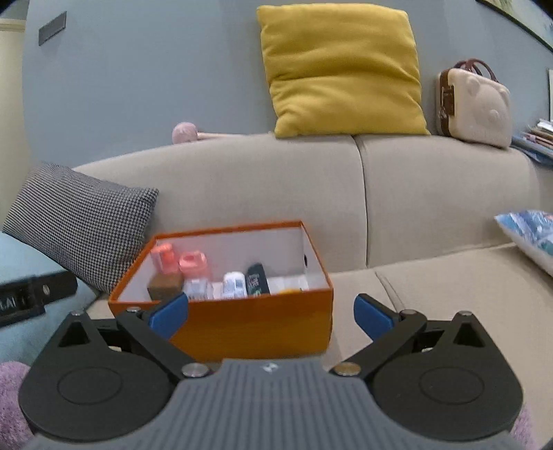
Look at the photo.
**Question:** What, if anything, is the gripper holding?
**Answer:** The gripper is not holding anything.

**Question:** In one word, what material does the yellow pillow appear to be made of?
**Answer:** Fabric

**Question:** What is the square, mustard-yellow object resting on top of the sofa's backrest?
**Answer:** It is a pillow.

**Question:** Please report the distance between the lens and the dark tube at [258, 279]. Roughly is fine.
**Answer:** about 17 inches

